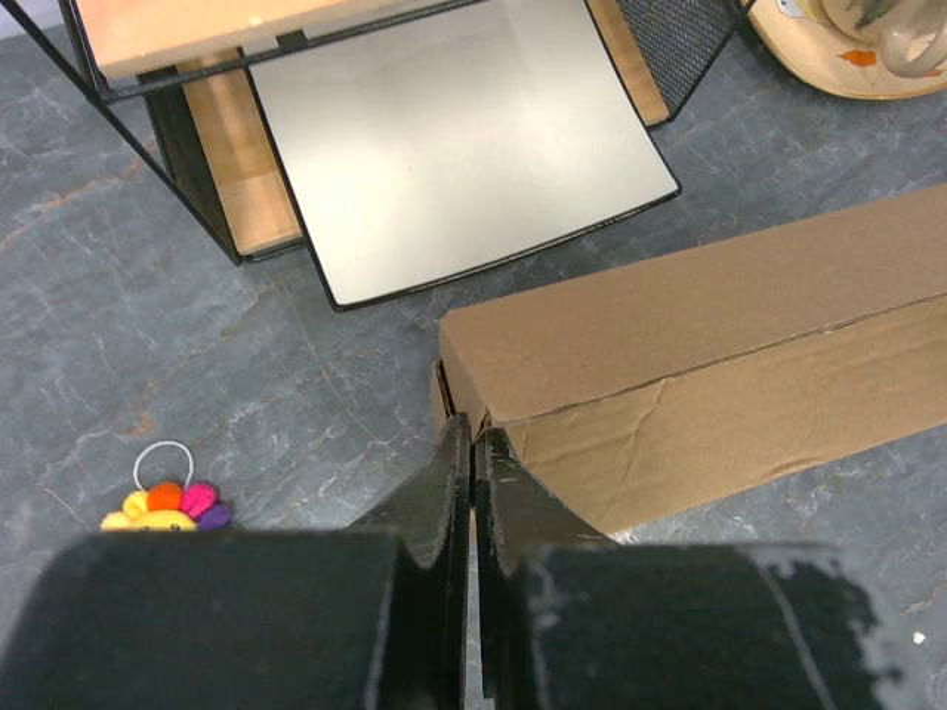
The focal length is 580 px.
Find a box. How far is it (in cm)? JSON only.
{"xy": [662, 385], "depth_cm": 13.9}
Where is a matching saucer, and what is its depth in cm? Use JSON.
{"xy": [839, 65], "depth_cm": 40.0}
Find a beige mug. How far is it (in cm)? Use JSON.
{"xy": [892, 25], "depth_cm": 36.4}
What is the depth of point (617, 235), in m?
0.374
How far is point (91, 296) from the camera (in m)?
0.337
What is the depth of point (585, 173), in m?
0.345
